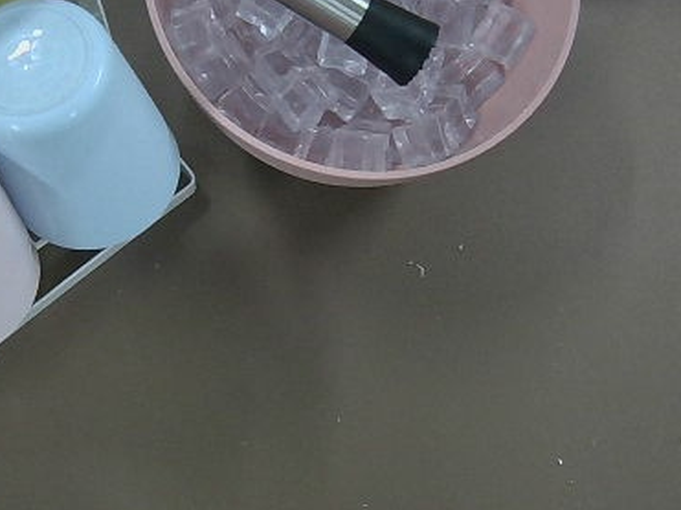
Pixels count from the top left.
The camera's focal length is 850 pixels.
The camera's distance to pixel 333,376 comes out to 44.5 centimeters.
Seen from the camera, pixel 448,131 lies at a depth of 43.0 centimeters.
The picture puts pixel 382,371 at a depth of 45.0 centimeters.
